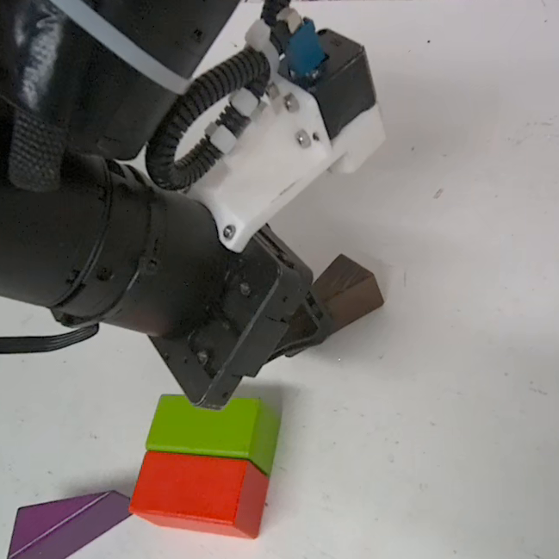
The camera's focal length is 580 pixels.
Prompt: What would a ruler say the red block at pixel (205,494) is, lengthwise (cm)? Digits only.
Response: 6.4

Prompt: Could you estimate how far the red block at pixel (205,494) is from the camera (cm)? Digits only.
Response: 27.8

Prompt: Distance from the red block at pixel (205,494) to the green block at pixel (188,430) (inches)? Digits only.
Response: 1.4

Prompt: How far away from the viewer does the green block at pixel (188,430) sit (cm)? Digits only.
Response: 30.0

